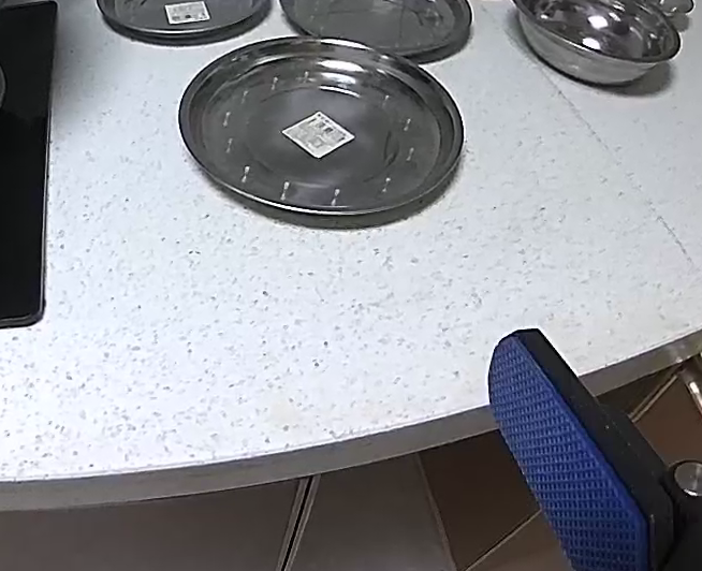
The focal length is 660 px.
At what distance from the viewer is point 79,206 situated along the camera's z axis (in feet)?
1.33

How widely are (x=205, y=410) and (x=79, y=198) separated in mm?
180

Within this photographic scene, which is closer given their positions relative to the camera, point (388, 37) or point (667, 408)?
point (667, 408)

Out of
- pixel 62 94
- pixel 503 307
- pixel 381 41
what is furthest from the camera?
pixel 381 41

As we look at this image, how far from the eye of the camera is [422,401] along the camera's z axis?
353 millimetres

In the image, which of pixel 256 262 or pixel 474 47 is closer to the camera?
pixel 256 262

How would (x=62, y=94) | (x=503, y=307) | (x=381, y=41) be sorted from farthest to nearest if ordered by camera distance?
1. (x=381, y=41)
2. (x=62, y=94)
3. (x=503, y=307)

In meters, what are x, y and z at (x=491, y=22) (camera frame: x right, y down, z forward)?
(0.150, -0.255, 0.620)

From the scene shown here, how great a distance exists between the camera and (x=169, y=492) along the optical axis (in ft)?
1.08

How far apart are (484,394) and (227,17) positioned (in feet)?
1.37

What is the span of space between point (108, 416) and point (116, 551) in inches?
7.22

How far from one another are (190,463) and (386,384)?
0.364 ft

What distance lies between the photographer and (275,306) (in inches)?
14.94

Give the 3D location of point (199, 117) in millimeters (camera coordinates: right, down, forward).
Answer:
(-109, -121, 459)

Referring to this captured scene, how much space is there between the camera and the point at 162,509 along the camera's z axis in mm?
378

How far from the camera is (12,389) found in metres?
0.32

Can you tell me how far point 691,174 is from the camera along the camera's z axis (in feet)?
1.66

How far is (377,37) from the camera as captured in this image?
0.58 meters

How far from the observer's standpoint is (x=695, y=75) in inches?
24.08

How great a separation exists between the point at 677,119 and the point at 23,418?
0.58 m

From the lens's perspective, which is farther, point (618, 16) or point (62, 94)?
point (618, 16)

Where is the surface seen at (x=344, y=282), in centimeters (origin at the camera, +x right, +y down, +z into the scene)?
(-0.4, -0.2, 39.7)

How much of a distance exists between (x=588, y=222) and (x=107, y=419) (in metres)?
0.34
